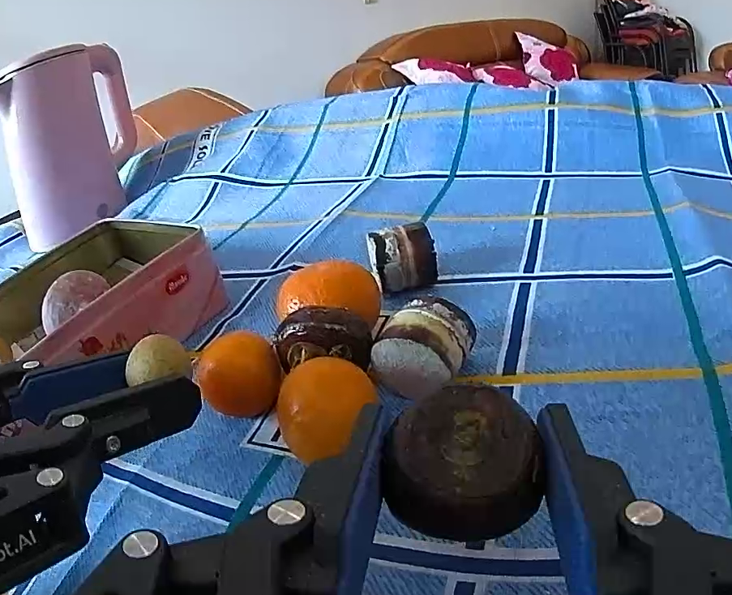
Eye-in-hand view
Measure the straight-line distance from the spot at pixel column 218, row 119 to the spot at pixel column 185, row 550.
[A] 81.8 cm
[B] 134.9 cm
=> B
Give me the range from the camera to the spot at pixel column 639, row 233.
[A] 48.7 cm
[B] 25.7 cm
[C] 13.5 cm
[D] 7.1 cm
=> B
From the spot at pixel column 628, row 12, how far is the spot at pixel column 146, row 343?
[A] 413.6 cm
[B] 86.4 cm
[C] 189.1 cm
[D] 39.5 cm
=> A
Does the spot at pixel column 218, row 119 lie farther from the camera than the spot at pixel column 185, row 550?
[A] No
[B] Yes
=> B
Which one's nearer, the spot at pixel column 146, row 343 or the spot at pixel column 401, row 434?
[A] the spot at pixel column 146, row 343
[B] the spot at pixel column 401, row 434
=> B
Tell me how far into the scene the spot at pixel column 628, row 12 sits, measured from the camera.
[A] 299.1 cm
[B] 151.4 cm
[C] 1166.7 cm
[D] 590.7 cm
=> A
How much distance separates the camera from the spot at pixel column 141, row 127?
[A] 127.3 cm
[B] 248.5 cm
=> A
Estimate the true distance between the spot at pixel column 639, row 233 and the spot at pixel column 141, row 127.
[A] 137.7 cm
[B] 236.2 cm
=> A
